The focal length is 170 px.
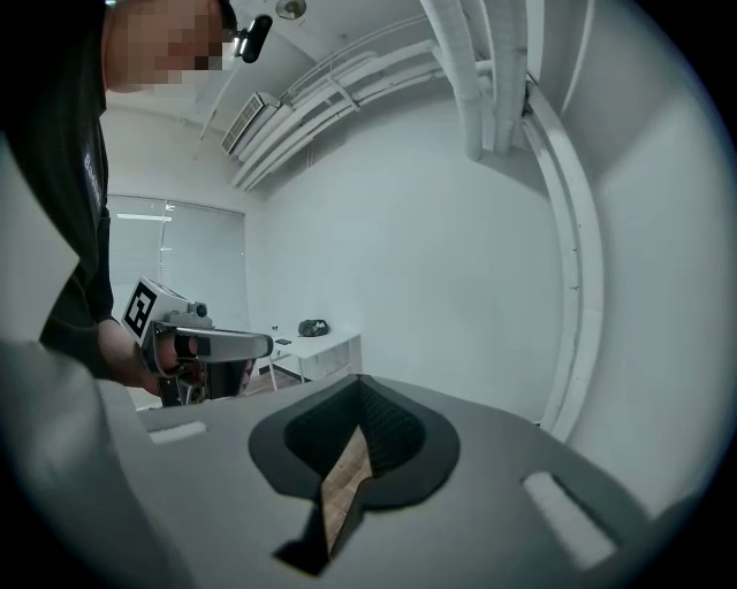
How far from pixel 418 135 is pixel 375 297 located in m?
1.48

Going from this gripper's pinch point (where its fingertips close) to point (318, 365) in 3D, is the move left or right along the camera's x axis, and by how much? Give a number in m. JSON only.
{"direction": "left", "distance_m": 0.451}

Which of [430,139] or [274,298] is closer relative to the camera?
[430,139]

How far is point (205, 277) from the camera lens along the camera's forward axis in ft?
6.10

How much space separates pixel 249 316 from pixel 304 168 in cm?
231.1

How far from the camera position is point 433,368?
124.9 centimetres

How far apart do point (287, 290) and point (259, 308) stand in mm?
805

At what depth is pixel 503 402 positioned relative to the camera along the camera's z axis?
3.116 feet

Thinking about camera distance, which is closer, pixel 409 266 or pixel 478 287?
pixel 478 287

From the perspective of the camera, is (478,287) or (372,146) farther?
(372,146)

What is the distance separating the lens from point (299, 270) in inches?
79.18

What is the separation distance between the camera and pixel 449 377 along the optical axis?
1.18 meters

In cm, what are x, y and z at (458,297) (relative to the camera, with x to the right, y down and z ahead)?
(65.6, 3.8, 113.6)

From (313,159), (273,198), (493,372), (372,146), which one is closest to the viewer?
(493,372)

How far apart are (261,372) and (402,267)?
2.74 metres

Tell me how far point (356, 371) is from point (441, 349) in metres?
0.87

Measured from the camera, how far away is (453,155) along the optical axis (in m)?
1.04

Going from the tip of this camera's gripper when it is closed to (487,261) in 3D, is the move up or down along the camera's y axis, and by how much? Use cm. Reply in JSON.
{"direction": "up", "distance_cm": 25.6}

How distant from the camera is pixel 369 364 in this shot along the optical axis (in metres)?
1.57

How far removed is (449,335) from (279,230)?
2420mm

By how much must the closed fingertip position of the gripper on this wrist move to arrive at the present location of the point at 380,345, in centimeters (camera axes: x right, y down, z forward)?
(14.0, 42.4, 138.9)

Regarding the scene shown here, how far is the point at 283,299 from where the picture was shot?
2.22 m

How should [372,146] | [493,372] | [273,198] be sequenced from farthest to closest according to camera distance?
[273,198] > [372,146] > [493,372]

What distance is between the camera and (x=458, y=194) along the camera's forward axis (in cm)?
107.0

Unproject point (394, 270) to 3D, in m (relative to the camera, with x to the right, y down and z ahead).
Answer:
(0.233, -0.170, 1.383)

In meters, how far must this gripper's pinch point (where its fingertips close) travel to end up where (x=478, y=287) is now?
1.23

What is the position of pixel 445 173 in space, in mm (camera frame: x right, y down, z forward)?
(601, -900, 1099)
